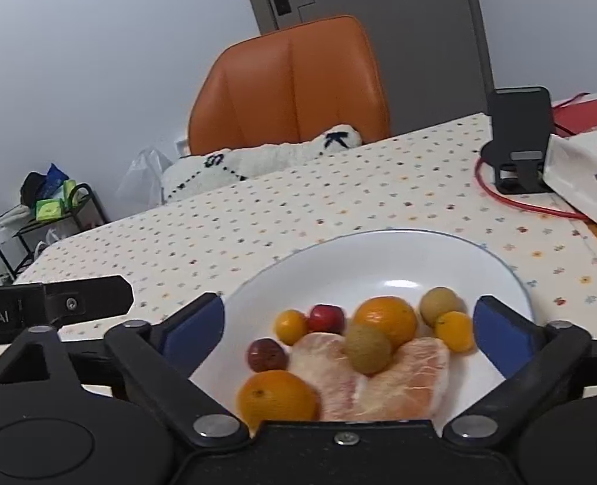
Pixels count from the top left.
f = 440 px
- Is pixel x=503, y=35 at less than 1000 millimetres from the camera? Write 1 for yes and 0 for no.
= 0
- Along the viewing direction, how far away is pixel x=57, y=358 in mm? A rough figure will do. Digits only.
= 75
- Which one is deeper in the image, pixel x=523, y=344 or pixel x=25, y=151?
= pixel x=25, y=151
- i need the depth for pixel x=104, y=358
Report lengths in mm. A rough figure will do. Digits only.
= 84
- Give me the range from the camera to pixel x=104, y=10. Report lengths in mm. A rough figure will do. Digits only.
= 1538
